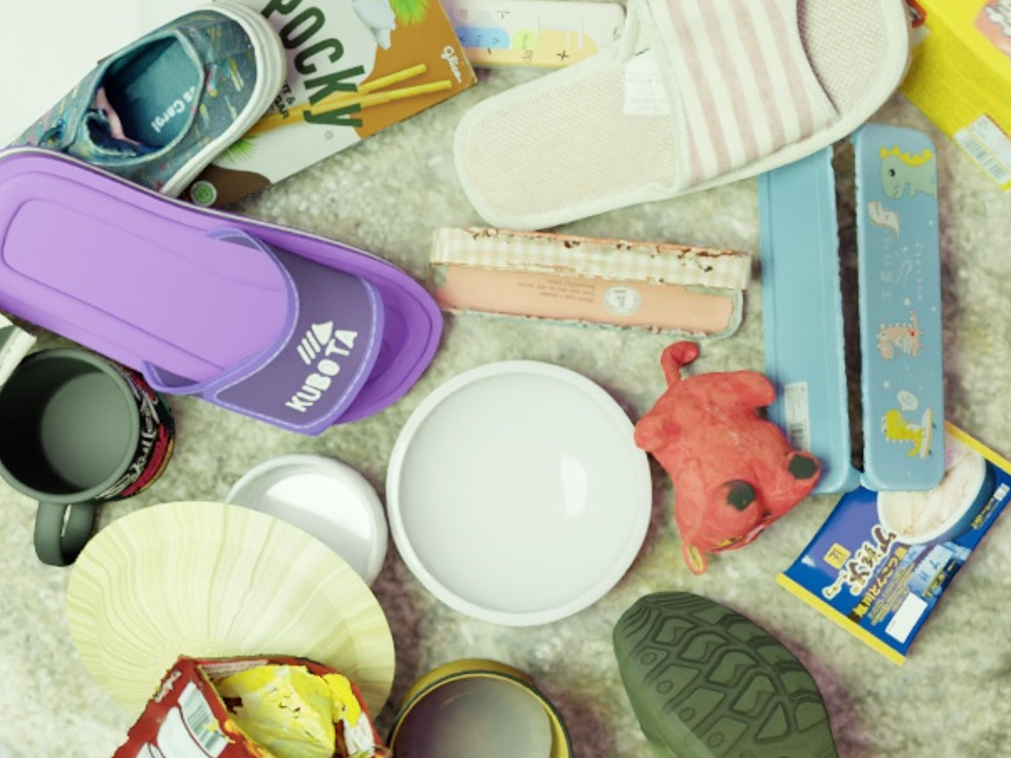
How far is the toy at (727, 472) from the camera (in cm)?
88.1
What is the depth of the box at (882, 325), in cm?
88.5
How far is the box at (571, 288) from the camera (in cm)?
88.1
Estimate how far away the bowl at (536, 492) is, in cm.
88.4
